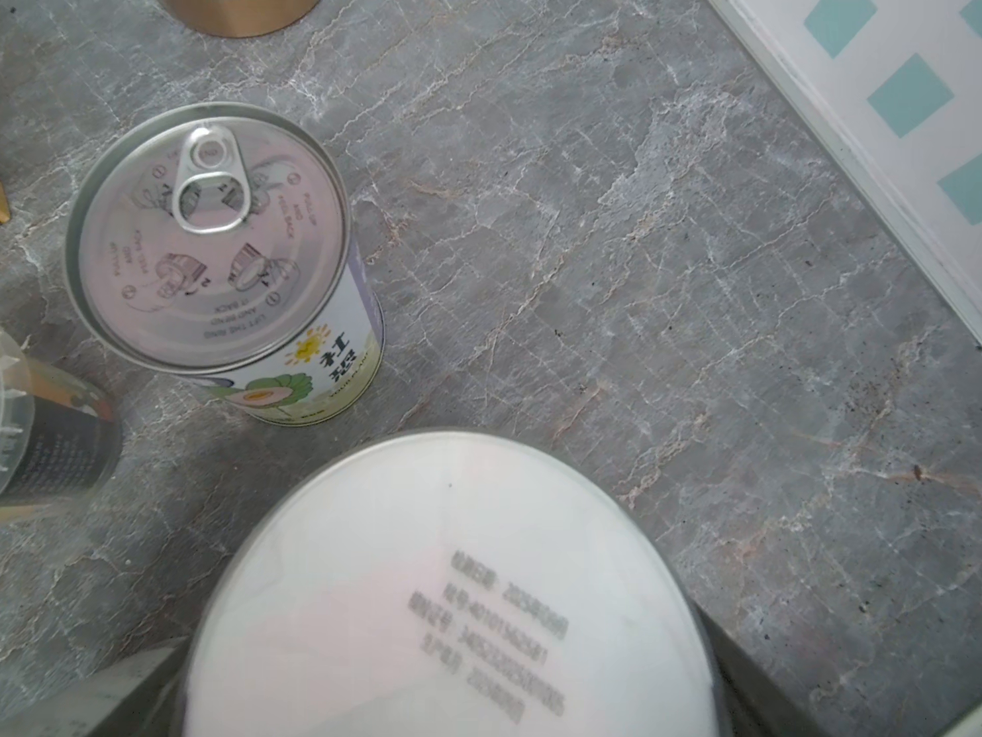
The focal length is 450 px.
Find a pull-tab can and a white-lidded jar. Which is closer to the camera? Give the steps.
Pull-tab can: pixel (206, 242), depth: about 12.3 cm
White-lidded jar: pixel (428, 593), depth: about 6.7 cm
Depths: 6.7 < 12.3
Answer: white-lidded jar
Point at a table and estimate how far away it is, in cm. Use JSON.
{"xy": [647, 275], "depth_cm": 21.2}
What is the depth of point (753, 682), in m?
0.07
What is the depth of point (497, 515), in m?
0.07
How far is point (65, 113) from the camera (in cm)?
22.3
